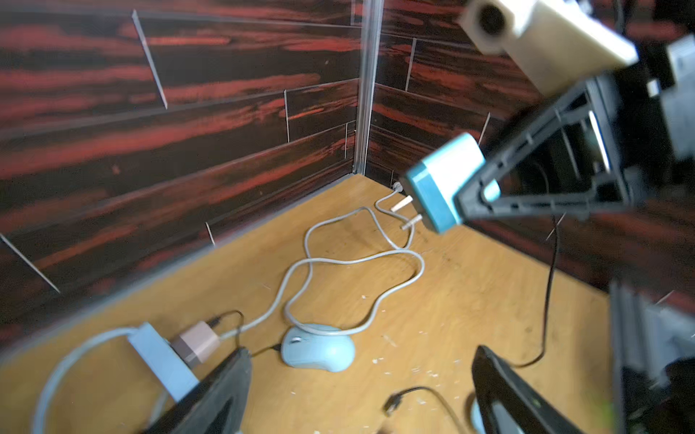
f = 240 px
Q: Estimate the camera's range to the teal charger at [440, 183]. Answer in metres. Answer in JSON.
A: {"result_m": 0.134}
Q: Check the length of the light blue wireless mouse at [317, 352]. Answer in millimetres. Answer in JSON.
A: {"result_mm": 112}
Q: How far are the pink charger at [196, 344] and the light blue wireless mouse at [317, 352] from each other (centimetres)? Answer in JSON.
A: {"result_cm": 16.4}
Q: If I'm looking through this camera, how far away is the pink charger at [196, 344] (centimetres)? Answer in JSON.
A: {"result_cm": 33.2}
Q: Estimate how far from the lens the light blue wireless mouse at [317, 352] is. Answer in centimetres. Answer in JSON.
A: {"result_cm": 34.7}
